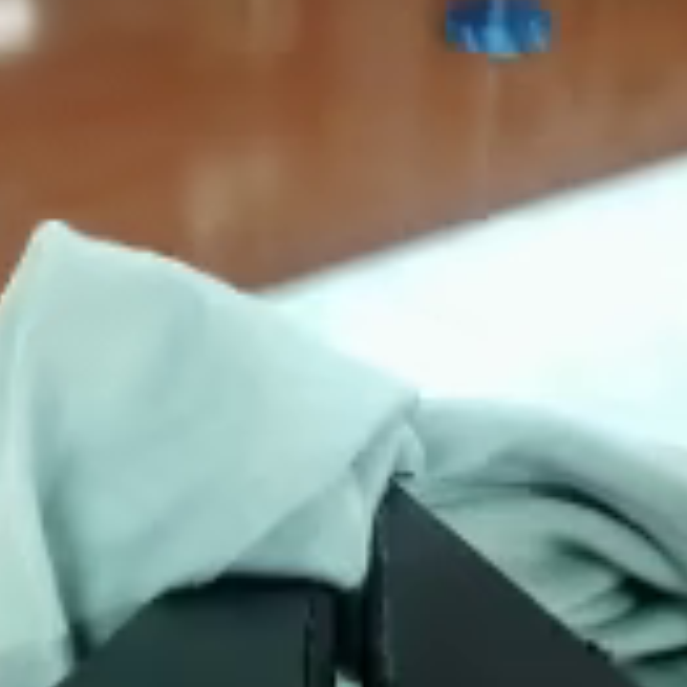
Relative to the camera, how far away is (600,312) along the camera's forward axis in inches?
38.25

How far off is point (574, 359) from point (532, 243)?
12.8 centimetres

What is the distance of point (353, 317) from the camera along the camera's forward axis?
966 millimetres

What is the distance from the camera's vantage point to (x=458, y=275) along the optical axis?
39.34 inches

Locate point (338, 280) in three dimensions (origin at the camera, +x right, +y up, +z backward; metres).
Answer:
(-0.004, 0.050, -0.992)

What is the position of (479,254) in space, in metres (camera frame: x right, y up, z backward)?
(0.110, 0.072, -1.015)

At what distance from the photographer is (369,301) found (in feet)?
3.208

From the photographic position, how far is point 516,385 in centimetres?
91.9

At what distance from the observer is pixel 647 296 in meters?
0.984

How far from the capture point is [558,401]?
0.910 meters

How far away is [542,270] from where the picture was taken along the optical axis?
1.003 meters

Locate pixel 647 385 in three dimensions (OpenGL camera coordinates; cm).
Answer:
(22.3, -3.1, -92.1)

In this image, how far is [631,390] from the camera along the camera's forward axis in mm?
918
